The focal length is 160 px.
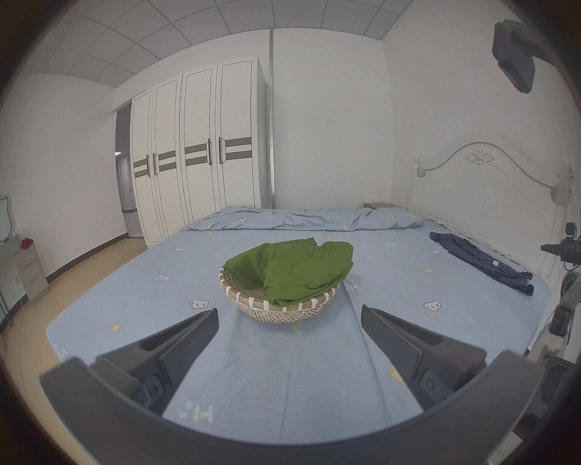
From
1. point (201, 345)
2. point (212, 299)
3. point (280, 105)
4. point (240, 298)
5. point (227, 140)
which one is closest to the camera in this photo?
point (201, 345)

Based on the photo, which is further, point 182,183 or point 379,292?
point 182,183

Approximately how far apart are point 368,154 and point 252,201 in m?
1.513

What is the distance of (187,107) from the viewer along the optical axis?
1.091 meters

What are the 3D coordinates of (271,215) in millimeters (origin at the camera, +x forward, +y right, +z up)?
(976, -120, 112)

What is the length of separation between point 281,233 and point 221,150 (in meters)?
1.030

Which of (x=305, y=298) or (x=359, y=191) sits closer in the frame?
(x=305, y=298)

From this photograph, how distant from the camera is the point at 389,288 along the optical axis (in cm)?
38.8

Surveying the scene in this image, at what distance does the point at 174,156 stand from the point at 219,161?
52.7 centimetres

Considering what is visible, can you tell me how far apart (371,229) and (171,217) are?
1893 millimetres

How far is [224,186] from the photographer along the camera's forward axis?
4.472 ft

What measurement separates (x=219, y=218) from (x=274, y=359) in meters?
0.961

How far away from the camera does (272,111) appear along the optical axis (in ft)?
5.091

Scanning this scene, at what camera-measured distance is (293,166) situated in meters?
1.787

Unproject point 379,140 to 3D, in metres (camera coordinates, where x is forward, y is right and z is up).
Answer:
(1.640, 1.120, 1.161)

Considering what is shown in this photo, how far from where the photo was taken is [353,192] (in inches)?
73.21

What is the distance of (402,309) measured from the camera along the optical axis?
1.011 ft

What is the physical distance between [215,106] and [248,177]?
0.765m

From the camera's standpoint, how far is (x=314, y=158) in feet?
5.740

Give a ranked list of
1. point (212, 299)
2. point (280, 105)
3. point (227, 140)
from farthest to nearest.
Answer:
point (280, 105) → point (227, 140) → point (212, 299)

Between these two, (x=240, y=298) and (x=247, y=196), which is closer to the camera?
(x=240, y=298)

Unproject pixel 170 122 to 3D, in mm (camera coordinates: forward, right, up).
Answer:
(1132, -1206, 1116)

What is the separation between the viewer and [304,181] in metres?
1.844
